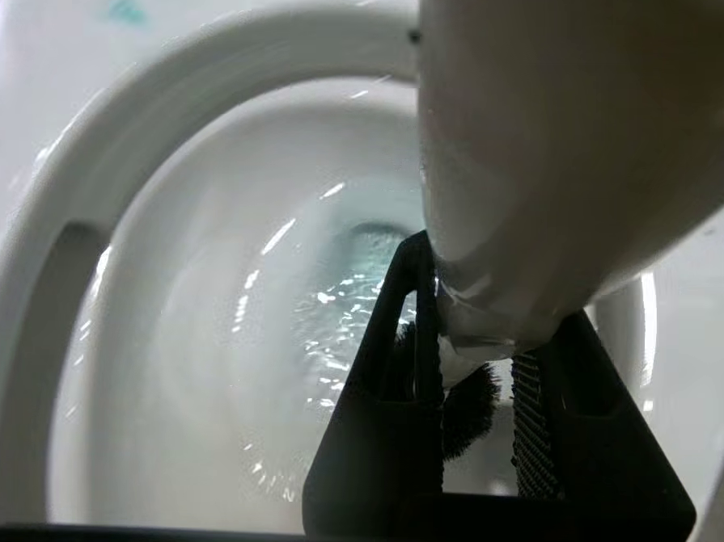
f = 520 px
Query: Tell me: the spot at pixel (22, 291) or the spot at pixel (188, 147), which is nearer the camera?
Result: the spot at pixel (22, 291)
Query: Estimate the distance from the camera to the spot at pixel (133, 50). In inches, please.
Result: 9.8 inches
Query: Which is farther from the spot the photo was taken from, the spot at pixel (383, 82) or the spot at pixel (181, 300)?
Result: the spot at pixel (181, 300)
